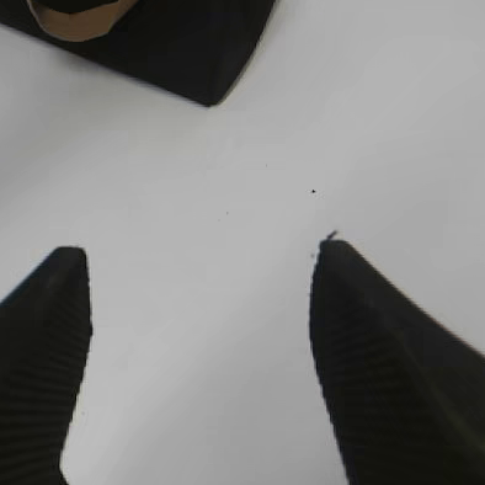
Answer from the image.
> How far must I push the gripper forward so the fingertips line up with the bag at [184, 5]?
~14.1 inches
